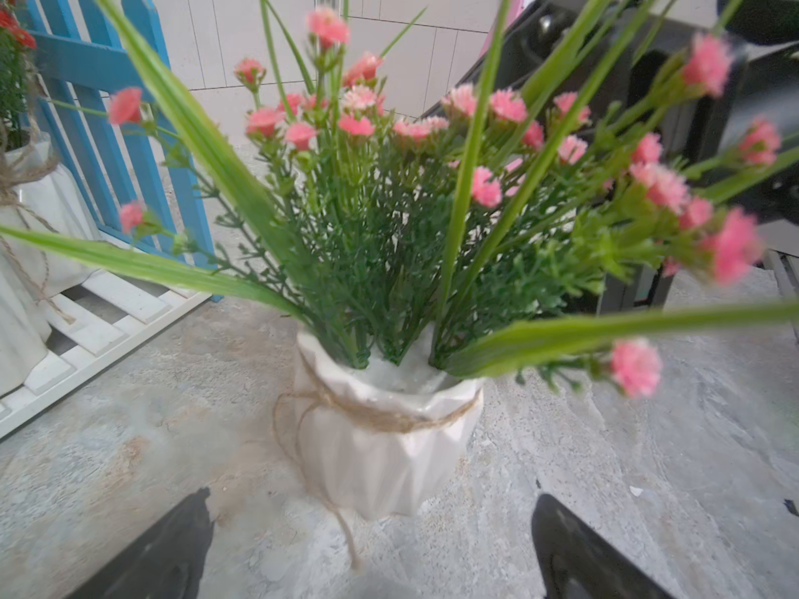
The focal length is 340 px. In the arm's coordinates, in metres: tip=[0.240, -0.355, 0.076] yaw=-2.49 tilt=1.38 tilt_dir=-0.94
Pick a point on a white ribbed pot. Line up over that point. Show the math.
White ribbed pot: pixel (376, 472)
Where the gripper would land: (365, 578)
Gap right in the picture: about 0.002 m
Gap up in the picture: about 0.021 m
Picture right, in the arm's axes = (cos(yaw), sin(yaw)) = (cos(-2.49), sin(-2.49)) = (-0.795, -0.606)
Picture up, in the arm's axes = (-sin(yaw), cos(yaw)) = (0.606, -0.795)
Move = gap right * picture right + gap up * picture up = 0.002 * (-0.795, -0.606) + 0.021 * (0.606, -0.795) = (0.011, -0.018) m
Target = tip + move = (0.240, -0.355) + (0.011, -0.018) = (0.251, -0.373) m
Length of the move = sqrt(0.011^2 + (-0.018)^2) = 0.021 m
Lined up already (within 0.02 m)? 0.021 >= 0.02, so no
